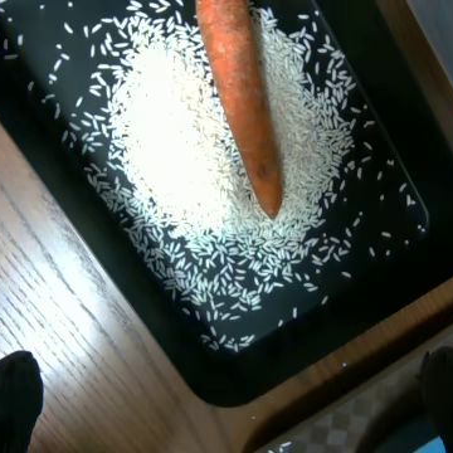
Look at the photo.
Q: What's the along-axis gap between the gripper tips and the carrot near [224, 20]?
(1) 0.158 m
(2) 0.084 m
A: (1) 0.158 m
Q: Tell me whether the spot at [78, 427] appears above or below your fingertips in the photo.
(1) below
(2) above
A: (1) below
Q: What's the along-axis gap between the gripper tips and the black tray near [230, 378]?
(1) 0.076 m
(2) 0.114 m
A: (2) 0.114 m
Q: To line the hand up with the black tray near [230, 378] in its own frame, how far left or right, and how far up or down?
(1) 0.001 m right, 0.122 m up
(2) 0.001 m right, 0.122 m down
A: (2) 0.001 m right, 0.122 m down
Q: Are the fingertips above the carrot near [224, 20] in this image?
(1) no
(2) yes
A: (1) no
